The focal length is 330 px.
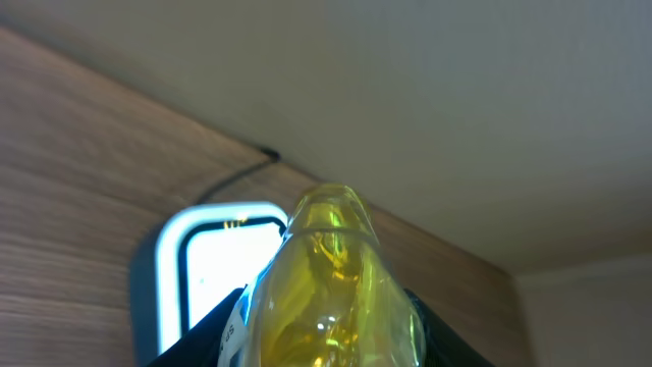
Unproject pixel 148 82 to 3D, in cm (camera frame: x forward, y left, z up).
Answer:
(26.9, 14.3, 8.3)

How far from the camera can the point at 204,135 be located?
30.3cm

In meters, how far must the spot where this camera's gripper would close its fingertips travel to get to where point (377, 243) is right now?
0.346

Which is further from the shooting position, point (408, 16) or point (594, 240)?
point (594, 240)

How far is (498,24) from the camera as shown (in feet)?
0.737

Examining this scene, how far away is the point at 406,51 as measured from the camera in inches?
9.58

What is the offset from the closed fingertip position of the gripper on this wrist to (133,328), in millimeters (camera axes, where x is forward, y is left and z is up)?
(116, 121, -59)

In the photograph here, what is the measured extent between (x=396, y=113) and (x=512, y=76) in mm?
95

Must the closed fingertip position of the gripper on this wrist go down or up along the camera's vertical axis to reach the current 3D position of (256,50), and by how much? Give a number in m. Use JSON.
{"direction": "up", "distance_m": 0.133}

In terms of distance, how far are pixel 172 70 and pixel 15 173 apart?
123 mm

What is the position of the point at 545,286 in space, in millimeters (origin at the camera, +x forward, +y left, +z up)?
(674, -460, -215)

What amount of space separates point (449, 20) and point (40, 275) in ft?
0.986

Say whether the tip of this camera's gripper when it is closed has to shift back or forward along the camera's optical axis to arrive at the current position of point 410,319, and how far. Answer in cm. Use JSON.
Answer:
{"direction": "back", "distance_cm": 1.7}

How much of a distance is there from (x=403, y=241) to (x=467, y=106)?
0.771 feet

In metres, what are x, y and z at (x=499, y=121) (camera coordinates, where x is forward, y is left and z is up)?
(0.307, -0.166, 0.057)

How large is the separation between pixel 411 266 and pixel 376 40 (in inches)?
12.77

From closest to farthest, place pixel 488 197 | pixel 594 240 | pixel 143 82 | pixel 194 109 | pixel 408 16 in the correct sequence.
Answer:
1. pixel 408 16
2. pixel 143 82
3. pixel 194 109
4. pixel 488 197
5. pixel 594 240

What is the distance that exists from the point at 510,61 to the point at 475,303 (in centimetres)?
43.8

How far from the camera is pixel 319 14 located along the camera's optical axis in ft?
0.722

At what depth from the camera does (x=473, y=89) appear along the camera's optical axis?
10.76 inches

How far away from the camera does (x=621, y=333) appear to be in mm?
572

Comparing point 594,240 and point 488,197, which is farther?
point 594,240

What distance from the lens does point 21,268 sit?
0.606 ft

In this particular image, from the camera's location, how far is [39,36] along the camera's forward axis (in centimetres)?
23.2

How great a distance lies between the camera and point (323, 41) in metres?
0.237

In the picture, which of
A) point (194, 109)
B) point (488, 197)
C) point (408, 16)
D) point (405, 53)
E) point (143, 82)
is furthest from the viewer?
point (488, 197)
